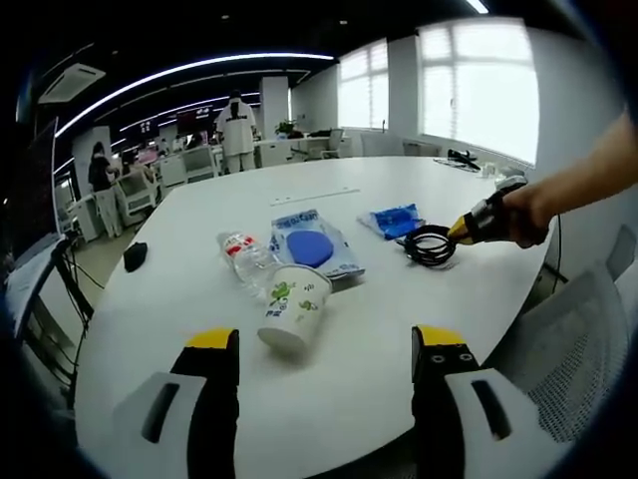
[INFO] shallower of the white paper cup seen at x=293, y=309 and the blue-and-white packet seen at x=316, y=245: the white paper cup
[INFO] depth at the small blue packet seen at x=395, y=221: 0.444 metres
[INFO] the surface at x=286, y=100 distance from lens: 5.208 metres
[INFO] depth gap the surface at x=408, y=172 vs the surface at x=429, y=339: 0.868 metres
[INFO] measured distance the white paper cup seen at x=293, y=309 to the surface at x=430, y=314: 0.176 metres
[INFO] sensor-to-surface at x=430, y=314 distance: 0.237 metres
